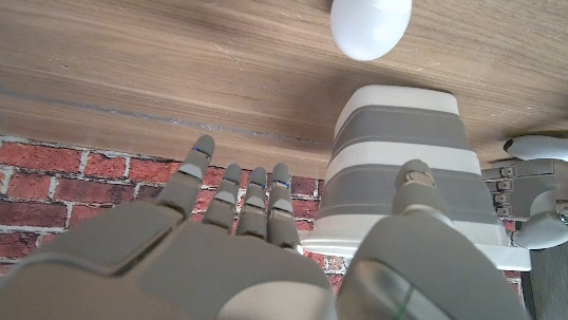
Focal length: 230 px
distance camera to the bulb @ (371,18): 17.1 centimeters
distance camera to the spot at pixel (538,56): 25.2 centimeters
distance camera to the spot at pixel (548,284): 149.0 centimeters
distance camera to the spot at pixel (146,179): 67.7 centimeters
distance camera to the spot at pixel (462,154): 26.8 centimeters
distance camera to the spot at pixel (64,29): 27.6 centimeters
